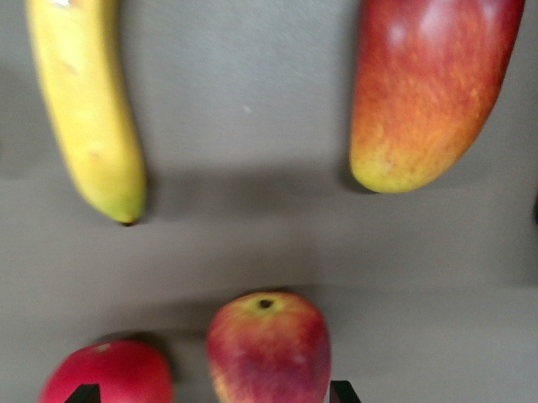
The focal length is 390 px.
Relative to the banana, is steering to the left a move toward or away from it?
Toward
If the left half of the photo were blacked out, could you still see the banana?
No
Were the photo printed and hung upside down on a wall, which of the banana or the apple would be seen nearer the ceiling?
The apple
